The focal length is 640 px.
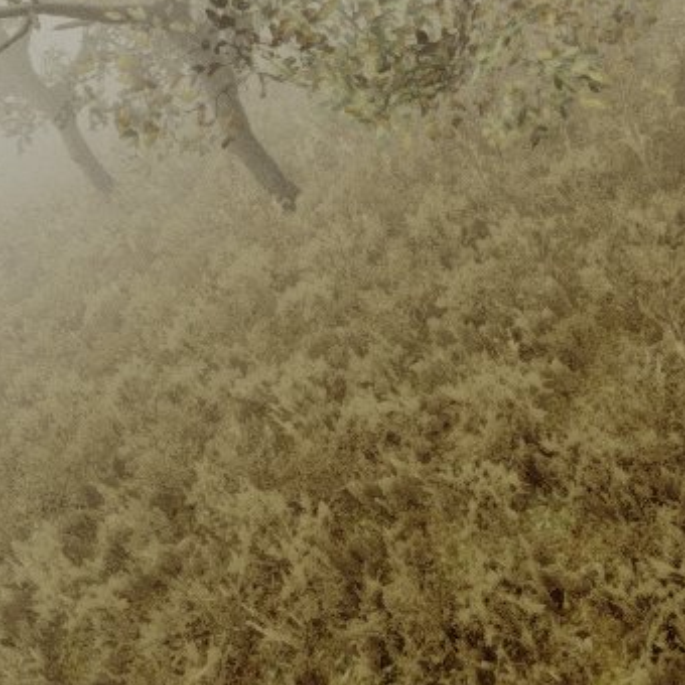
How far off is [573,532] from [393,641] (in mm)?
1187

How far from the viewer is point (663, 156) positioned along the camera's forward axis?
5.26 m

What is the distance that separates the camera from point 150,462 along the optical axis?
543 centimetres

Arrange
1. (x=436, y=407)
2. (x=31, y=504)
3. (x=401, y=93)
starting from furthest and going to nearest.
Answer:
(x=31, y=504), (x=401, y=93), (x=436, y=407)

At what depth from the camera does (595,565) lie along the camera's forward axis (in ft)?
10.7

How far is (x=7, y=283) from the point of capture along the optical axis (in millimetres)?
12068

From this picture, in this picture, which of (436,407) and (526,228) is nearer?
(436,407)

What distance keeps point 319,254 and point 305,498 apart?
10.1 ft

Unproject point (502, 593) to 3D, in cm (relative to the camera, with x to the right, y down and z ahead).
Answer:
(79, 120, 326)

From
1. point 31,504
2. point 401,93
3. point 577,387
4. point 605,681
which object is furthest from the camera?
point 31,504

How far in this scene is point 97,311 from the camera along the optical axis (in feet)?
28.6

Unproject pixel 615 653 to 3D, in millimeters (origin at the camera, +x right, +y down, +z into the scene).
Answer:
(1317, 1468, 3217)

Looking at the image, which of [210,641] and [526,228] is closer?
[210,641]

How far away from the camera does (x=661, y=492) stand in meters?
3.45

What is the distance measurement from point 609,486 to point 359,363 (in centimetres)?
212

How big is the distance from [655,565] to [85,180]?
14248mm

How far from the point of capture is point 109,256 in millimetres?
10911

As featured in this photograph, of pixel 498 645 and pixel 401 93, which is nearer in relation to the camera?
pixel 498 645

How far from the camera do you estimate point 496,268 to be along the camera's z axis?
15.5 ft

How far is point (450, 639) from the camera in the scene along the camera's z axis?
370 centimetres

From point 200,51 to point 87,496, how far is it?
4956mm

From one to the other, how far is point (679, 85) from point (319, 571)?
519 cm

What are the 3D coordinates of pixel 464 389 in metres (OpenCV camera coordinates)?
(0.78, 0.28, 4.08)
